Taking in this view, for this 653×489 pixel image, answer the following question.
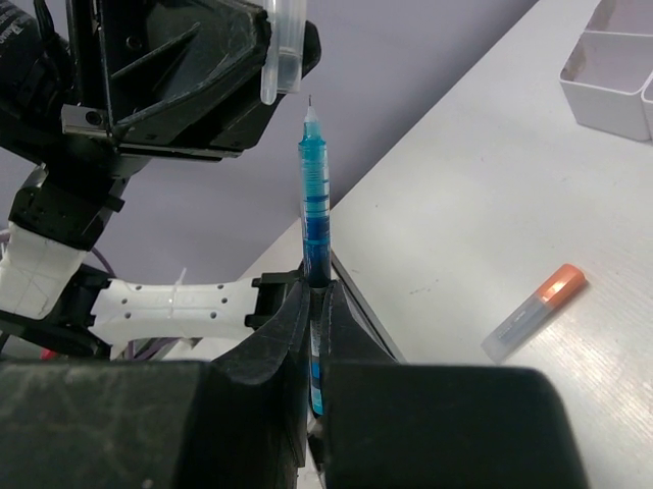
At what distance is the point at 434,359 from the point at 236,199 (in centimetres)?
41.8

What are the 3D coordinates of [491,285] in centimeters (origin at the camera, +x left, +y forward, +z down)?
(-17.0, 43.5, 4.8)

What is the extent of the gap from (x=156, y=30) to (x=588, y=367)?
1.276 feet

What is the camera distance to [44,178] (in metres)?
0.259

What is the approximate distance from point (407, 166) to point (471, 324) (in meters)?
0.294

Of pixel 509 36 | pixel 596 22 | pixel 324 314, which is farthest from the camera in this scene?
pixel 509 36

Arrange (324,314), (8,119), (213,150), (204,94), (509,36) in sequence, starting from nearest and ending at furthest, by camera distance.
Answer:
(324,314)
(204,94)
(213,150)
(8,119)
(509,36)

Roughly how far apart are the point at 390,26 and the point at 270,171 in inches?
11.70

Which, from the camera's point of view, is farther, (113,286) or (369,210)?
(369,210)

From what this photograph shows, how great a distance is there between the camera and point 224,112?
0.154m

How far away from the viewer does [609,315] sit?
34.8cm

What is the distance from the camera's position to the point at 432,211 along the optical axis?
54.9 centimetres

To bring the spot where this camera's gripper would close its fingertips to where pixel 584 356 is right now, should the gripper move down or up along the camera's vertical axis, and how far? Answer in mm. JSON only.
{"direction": "down", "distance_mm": 81}

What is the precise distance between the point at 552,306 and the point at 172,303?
38.6 centimetres

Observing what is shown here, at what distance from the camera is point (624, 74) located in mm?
409

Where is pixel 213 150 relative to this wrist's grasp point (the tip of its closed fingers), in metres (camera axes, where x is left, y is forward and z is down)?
(0.050, 0.034, -0.061)

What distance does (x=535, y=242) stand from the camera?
0.429 metres

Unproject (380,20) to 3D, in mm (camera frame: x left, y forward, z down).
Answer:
(-69, 613, -341)

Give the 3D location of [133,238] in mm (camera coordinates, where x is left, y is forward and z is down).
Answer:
(329, 648, -4)

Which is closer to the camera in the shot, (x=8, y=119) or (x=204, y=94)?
(x=204, y=94)

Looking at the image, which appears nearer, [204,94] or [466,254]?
[204,94]

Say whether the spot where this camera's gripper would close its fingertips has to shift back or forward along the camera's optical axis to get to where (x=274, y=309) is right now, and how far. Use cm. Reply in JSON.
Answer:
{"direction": "forward", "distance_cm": 26.5}

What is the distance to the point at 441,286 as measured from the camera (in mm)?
476

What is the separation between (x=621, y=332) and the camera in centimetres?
33.6

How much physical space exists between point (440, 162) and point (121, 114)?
0.501 metres

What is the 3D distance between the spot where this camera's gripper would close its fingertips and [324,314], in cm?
4.0

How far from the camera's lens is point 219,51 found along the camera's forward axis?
125 millimetres
